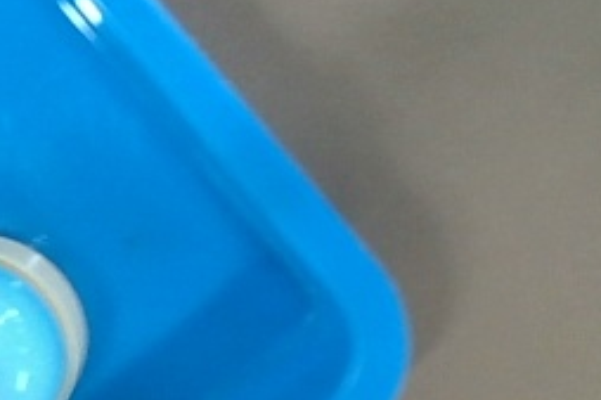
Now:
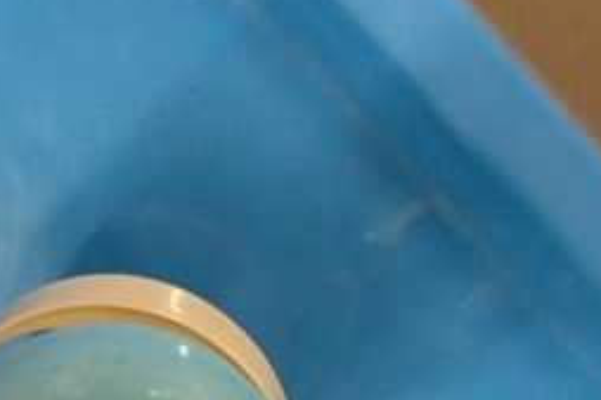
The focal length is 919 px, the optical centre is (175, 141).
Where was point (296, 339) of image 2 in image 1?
[6, 125]
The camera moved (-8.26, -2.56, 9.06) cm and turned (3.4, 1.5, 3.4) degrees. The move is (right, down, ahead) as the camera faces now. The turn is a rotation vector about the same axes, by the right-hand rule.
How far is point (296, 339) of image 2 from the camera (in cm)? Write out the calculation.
Same point in image 1: (6, 125)
Lens distortion: small
Corrected for the turn = (6, 125) rotated by (-3.4, -1.5, -3.4) degrees = (-18, 190)
Disparity in x = -18 − 296 = -314 px
Pixels from centre = -18 − 175 = -193 px
Depth = (focal length × move right − pixels from centre × move ahead) ÷ disparity = (919 × (-8.26) − (-193) × 9.06) ÷ (-314) = (-7590.94 − (-1748.58)) ÷ (-314) = -5842.36 ÷ (-314) = 18.6 cm
